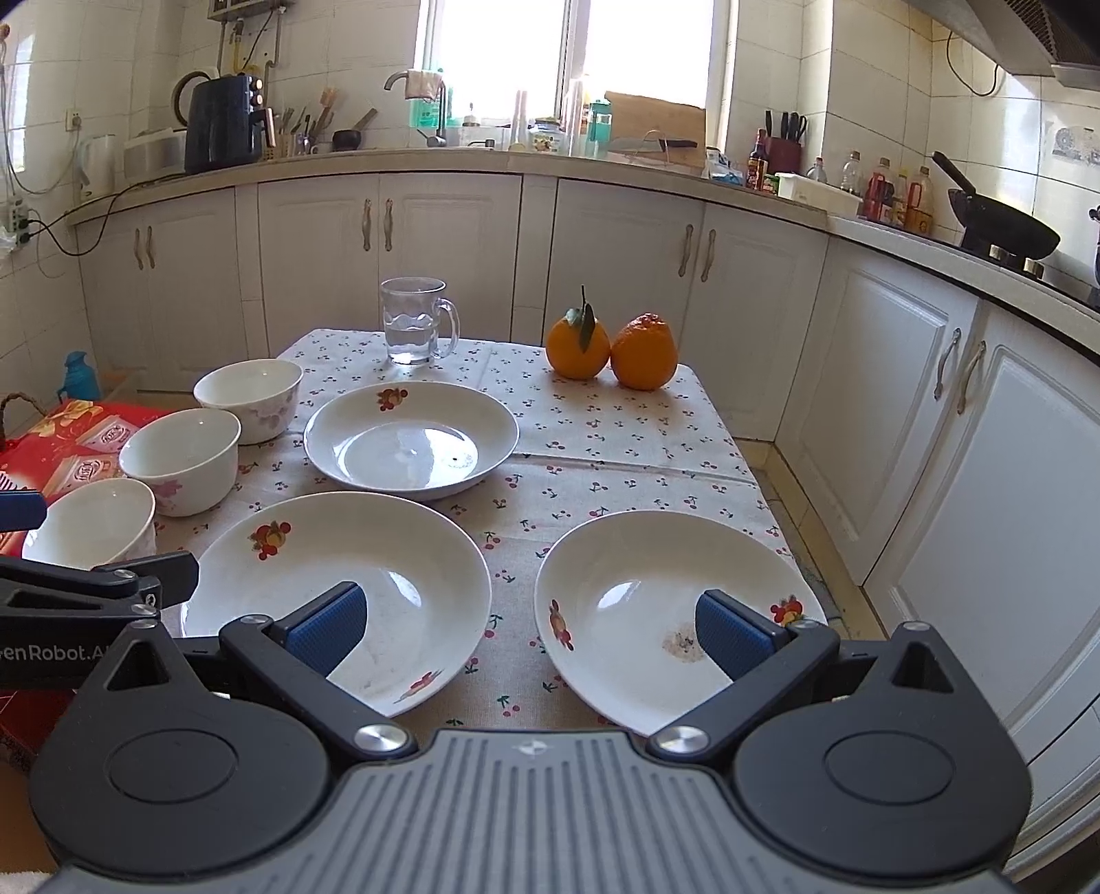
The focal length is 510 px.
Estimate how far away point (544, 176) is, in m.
1.102
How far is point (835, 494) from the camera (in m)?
1.100
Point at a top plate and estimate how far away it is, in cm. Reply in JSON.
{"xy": [403, 439], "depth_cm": 45.3}
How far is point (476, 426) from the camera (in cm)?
46.2
